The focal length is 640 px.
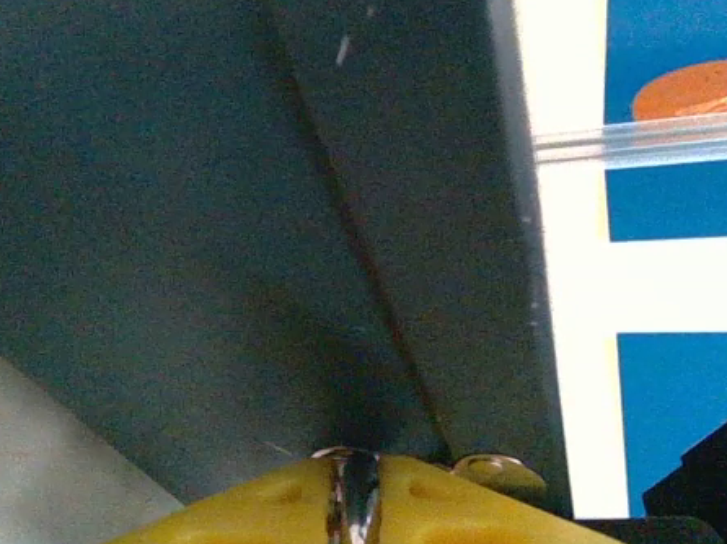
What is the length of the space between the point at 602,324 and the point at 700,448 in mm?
659

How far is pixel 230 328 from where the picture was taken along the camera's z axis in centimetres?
7.7

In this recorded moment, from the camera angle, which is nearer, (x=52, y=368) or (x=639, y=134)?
(x=52, y=368)

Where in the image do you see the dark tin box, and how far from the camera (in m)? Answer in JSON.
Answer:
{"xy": [147, 188], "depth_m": 0.060}

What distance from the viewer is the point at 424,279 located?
63mm

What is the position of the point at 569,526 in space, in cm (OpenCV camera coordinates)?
(2.2, 2.8, 7.1)

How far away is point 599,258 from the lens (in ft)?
2.564

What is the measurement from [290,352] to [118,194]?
0.029 m

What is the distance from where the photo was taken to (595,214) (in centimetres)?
79.8

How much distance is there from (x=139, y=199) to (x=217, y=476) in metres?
0.072

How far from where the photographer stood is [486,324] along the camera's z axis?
67 millimetres

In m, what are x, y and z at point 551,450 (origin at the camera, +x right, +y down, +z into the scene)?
(0.025, 0.024, 0.087)

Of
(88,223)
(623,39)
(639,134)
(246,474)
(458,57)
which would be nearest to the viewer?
(458,57)

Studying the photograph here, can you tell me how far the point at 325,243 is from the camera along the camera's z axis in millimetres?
62

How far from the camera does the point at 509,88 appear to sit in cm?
4.6

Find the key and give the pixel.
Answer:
(341, 515)

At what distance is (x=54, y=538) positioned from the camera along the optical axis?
0.109m

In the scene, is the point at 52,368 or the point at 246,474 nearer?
the point at 52,368
